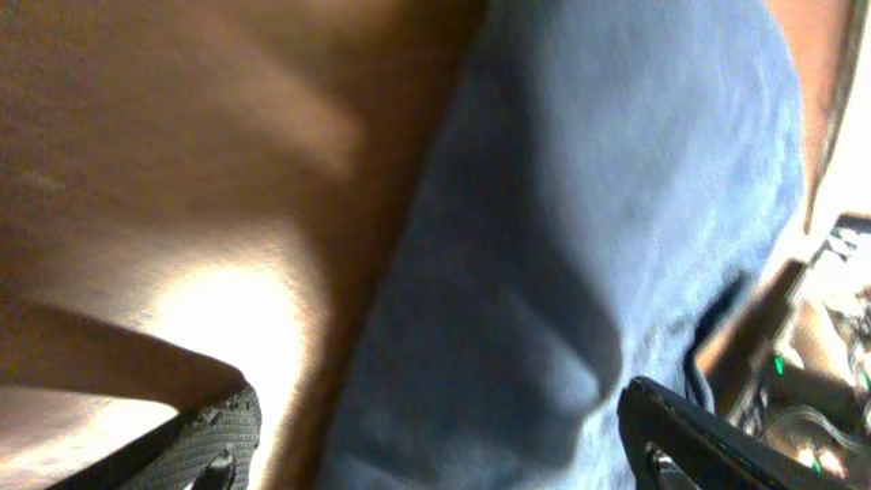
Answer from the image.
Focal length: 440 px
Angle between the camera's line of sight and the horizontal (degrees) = 46
